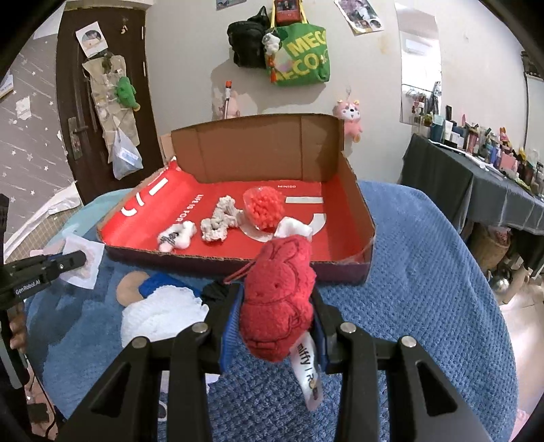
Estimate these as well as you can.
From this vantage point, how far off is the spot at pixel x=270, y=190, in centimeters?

Somewhere near 27.3 centimeters.

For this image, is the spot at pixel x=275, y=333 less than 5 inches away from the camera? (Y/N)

Y

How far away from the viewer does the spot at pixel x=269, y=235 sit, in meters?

It's 0.278 meters away.

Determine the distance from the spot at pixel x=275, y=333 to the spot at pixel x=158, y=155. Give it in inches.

approx 69.3 inches

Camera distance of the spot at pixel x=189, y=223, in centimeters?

The camera is 28.0 centimeters from the spot at pixel x=189, y=223.

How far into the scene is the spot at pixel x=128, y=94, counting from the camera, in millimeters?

It's roughly 846 millimeters from the lens.

